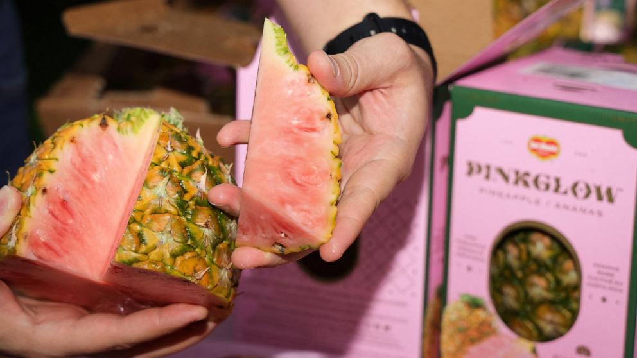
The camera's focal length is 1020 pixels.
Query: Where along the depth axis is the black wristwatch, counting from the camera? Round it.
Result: 0.65 meters
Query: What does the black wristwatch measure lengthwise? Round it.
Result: 0.07 meters
